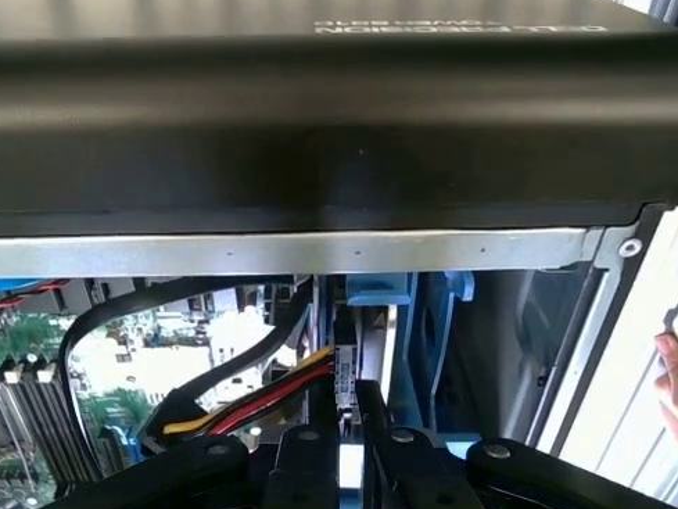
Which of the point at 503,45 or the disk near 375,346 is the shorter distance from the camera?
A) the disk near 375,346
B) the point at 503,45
B
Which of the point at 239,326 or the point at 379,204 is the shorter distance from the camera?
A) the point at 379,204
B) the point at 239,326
A
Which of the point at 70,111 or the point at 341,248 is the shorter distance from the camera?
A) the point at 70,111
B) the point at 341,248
A
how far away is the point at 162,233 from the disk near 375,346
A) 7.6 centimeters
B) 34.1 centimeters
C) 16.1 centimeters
A
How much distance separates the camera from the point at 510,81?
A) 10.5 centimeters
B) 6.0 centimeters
A
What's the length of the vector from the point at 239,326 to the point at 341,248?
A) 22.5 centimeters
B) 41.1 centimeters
A
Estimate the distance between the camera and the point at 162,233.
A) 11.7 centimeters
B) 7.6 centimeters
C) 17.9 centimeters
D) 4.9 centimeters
A
